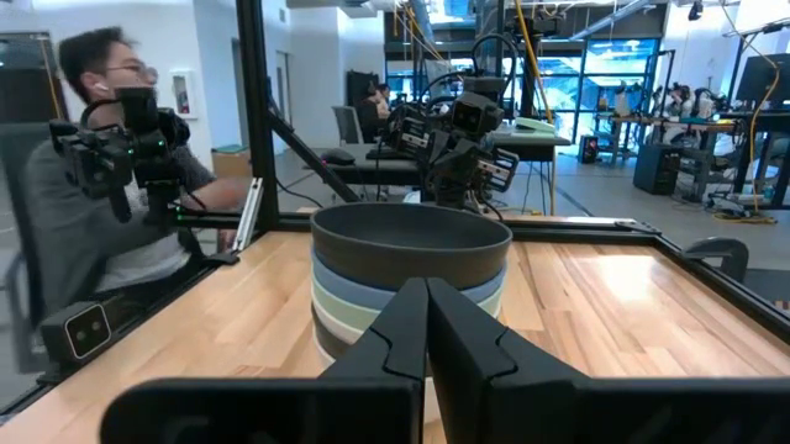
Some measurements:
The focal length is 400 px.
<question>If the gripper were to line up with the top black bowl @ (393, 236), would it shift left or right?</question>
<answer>Left.</answer>
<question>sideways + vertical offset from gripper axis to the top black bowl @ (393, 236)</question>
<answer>Left 0.010 m / down 0.087 m.</answer>
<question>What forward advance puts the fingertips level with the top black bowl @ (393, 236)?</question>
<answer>0.253 m.</answer>
